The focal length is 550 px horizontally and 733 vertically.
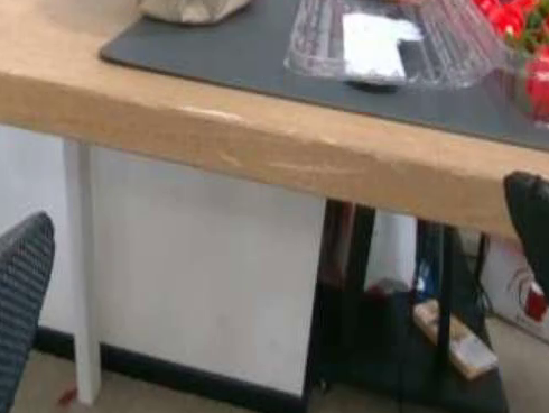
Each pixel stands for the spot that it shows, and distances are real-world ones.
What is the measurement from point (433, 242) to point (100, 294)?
0.910 meters

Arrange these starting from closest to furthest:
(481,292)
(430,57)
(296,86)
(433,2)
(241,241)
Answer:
(296,86), (430,57), (433,2), (241,241), (481,292)

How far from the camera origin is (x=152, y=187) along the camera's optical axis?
1007 millimetres

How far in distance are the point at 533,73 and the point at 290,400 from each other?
0.924 m

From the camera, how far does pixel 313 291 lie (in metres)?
1.045

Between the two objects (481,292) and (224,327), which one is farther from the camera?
(481,292)

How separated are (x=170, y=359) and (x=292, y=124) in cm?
94.0

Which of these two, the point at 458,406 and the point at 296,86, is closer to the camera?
the point at 296,86

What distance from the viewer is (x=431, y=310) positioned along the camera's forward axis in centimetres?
133.2

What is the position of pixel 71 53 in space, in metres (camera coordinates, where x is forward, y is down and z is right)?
(0.298, -0.064, -0.115)

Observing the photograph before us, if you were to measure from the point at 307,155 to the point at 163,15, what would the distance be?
148 mm

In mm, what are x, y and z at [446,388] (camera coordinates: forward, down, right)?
(1177, 280, 349)

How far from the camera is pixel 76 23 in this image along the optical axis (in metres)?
0.341

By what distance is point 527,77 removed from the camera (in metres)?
0.284

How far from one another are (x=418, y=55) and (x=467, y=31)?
0.031m

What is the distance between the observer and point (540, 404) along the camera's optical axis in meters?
1.296

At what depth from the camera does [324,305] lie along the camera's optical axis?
130.5cm

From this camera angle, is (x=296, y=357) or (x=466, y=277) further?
(x=466, y=277)

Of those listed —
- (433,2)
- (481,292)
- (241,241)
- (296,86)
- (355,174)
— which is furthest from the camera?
(481,292)

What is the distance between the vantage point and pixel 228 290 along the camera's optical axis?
41.88 inches

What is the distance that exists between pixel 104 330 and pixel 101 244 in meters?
0.156

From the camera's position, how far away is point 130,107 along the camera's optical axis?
26.2 centimetres

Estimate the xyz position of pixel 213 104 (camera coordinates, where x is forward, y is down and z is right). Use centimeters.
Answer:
(26.5, -3.7, -3.0)
